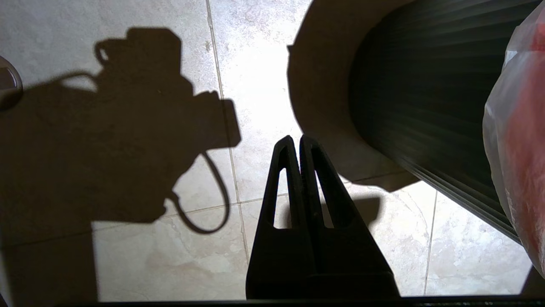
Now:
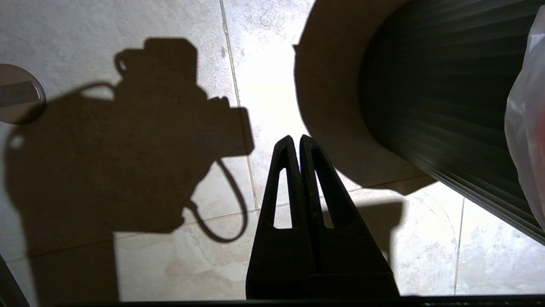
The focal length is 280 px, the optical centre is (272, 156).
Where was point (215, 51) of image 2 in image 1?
[199, 45]
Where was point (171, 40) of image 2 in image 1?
[155, 30]
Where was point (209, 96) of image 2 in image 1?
[195, 89]
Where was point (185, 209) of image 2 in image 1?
[167, 201]
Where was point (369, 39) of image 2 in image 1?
[350, 39]
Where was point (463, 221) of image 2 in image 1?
[435, 216]
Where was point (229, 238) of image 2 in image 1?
[210, 230]
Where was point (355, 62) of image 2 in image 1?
[337, 61]
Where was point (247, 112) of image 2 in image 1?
[233, 105]
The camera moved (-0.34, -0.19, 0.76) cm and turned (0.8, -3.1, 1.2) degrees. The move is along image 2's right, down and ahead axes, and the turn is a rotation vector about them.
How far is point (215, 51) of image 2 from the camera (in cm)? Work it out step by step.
Same point in image 1: (199, 45)
Lens distortion: small
Without the rotation = (199, 45) rotated by (-0.8, 3.1, -1.2) degrees = (213, 52)
Parallax in x = 213 - 215 = -2 px, too small to triangulate
Depth by eye: about 31.5 cm
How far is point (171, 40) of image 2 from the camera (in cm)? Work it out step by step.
Same point in image 1: (155, 30)
Lens distortion: small
Without the rotation = (155, 30) rotated by (-0.8, 3.1, -1.2) degrees = (171, 39)
Parallax in y = 39 - 40 = -1 px, too small to triangulate
Depth by eye: about 30.6 cm
